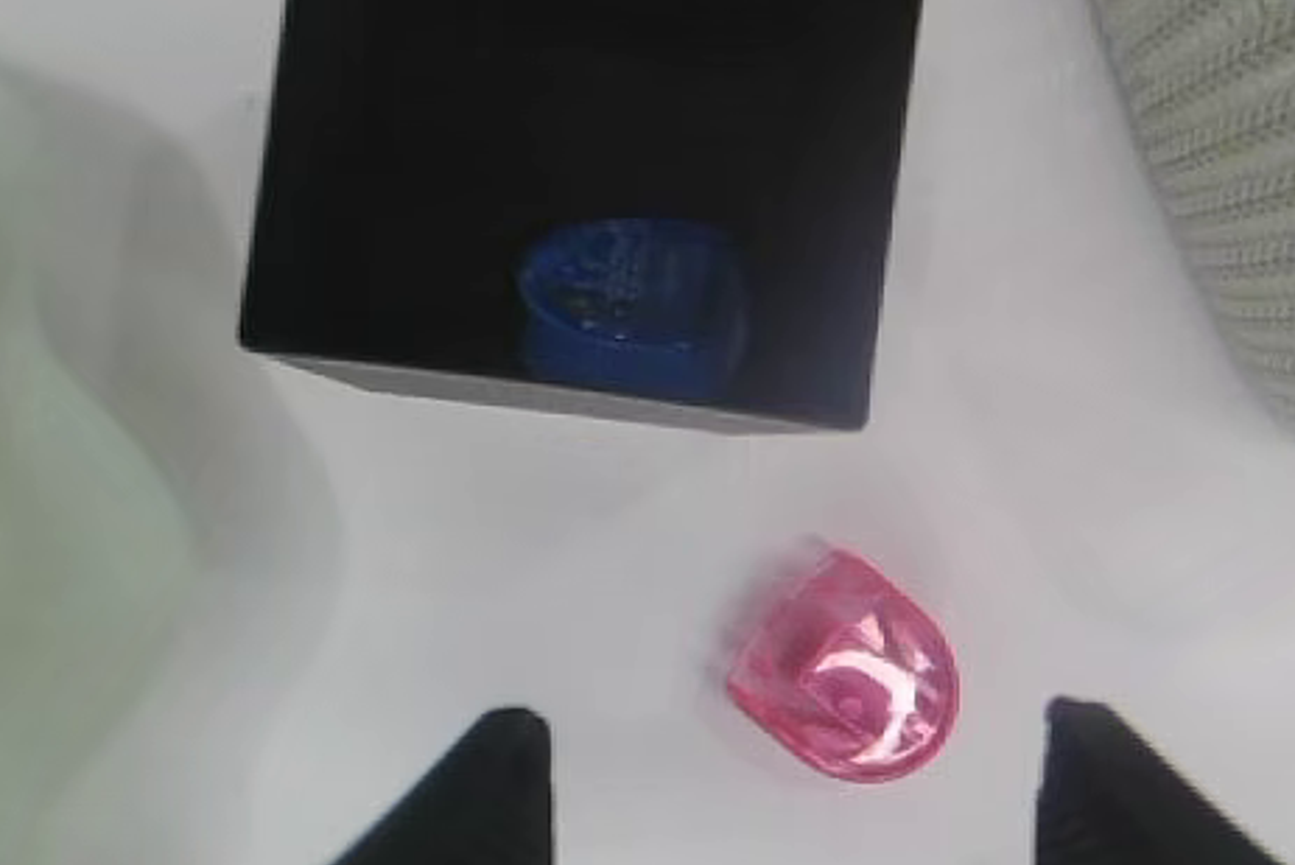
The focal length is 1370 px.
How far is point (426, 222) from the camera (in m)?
0.248
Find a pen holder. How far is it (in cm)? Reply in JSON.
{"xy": [594, 110], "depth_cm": 25.4}
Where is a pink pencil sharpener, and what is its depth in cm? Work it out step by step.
Position in the image: (843, 664)
Opposite edges: (785, 750), (914, 599)
Span in the image = sqrt((914 - 785)^2 + (750 - 599)^2) = 199 px
Real span ≈ 3.6 cm
Distance = focal length * real span / span in the image = 1370 * 3.6 / 199 = 24.8 cm
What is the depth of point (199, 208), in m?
0.248
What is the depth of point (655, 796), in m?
0.265
